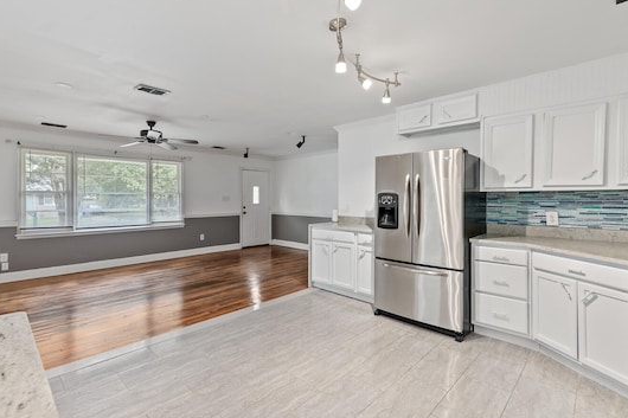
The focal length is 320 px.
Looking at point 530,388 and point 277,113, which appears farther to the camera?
point 277,113

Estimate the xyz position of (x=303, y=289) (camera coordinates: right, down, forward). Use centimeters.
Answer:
(-15, 113, 452)

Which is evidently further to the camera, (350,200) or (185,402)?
(350,200)

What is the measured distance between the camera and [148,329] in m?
3.09

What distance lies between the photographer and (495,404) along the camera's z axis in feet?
6.98

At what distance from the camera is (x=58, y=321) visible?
128 inches

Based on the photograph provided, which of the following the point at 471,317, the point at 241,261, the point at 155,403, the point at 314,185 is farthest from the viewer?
the point at 314,185

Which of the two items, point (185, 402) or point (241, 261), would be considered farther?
point (241, 261)

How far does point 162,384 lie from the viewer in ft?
7.32

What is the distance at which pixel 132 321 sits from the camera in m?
3.27

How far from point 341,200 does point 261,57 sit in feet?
8.60

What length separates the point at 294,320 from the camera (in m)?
3.41

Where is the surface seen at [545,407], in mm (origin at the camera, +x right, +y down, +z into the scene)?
(1440, 1244, 2108)

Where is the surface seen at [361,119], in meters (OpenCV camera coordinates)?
(0.65, -1.24, 4.48)

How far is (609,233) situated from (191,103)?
14.1 ft

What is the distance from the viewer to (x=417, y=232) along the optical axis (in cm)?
327

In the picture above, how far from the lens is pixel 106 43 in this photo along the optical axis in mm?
2241

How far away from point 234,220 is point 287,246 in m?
1.51

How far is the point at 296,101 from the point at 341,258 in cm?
204

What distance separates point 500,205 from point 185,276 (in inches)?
176

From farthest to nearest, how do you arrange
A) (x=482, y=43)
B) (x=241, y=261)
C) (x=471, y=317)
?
1. (x=241, y=261)
2. (x=471, y=317)
3. (x=482, y=43)

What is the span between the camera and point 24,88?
3.09m

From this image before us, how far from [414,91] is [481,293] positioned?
208 centimetres
